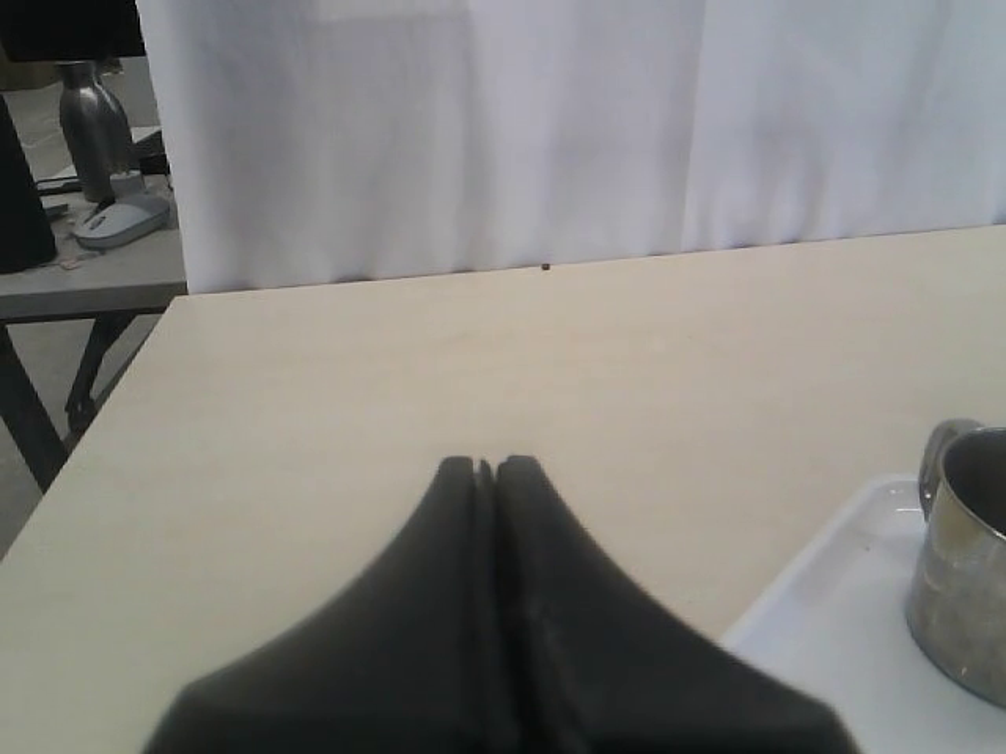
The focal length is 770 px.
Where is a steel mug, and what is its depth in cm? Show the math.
Position in the image: (962, 567)
Edge pixels: (955, 435), (955, 682)
Apparent span = 682 - 435 = 247 px
True span ≈ 10.7 cm
Depth = focal length × true span / apparent span = 770 × 10.7 / 247 = 33.4 cm
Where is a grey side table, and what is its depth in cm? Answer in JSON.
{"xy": [93, 275], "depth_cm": 91.5}
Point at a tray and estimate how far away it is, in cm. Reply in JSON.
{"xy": [819, 627], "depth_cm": 36.5}
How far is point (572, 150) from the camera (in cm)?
70.3
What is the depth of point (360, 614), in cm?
7.1
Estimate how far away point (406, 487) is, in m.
0.474
